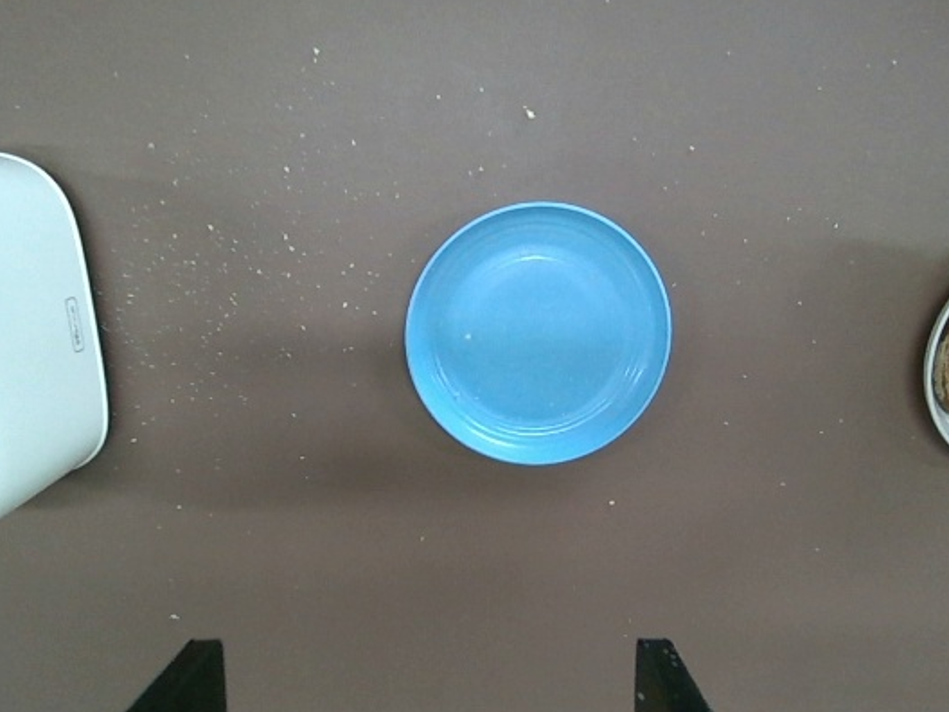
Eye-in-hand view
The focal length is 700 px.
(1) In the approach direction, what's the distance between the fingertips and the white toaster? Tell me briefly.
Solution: Roughly 23.3 cm ahead of the tips.
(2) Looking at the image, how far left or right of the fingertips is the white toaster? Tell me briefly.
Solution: 26.2 cm left, more or less.
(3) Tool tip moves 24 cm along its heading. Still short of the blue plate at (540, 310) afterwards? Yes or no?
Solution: yes
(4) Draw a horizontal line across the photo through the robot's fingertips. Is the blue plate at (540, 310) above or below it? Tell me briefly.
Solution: The blue plate at (540, 310) appears above the robot's fingertips in the photo.
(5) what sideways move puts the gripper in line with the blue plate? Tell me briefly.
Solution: 5.7 cm right to line up with the blue plate.
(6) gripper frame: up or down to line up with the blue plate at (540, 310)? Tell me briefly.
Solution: Move the gripper up.
